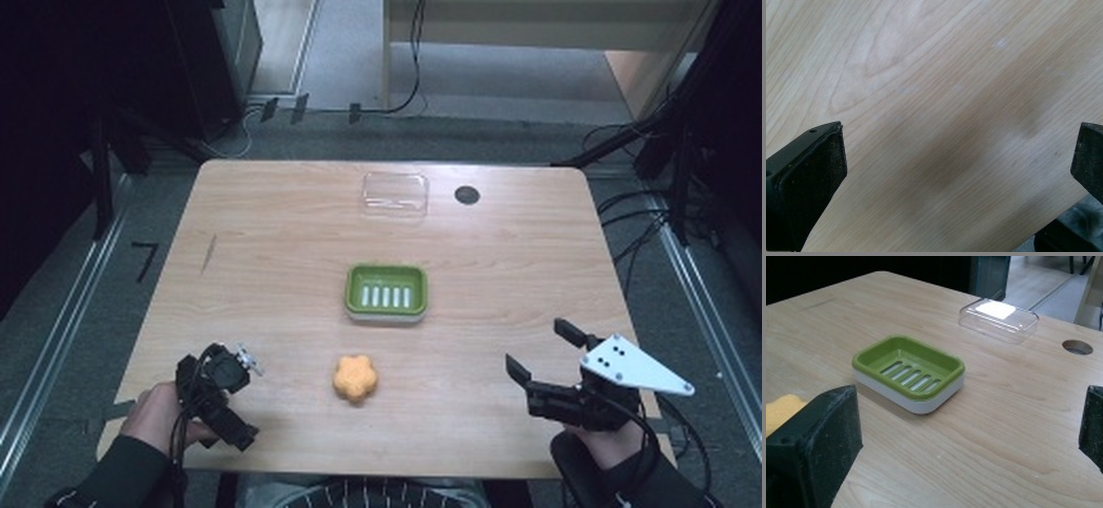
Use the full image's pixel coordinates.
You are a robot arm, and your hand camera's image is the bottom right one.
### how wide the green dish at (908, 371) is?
13.4 cm.

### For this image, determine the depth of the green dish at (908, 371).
37.7 cm.

